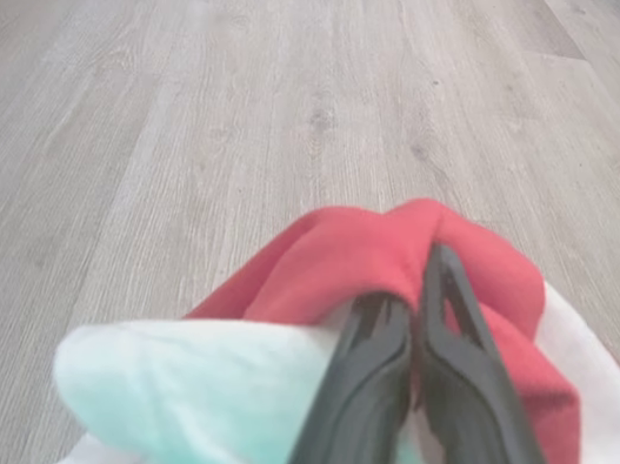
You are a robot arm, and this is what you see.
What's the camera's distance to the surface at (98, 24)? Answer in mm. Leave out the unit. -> 1128
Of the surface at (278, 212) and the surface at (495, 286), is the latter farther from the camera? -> no
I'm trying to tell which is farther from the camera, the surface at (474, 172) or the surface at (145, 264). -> surface at (474, 172)
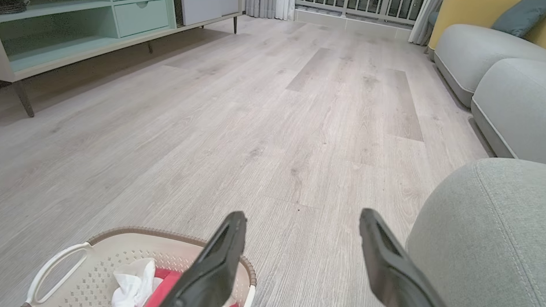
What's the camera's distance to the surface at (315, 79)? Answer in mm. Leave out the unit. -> 1888
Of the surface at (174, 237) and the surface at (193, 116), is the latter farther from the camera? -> yes
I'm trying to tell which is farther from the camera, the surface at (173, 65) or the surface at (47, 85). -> surface at (173, 65)
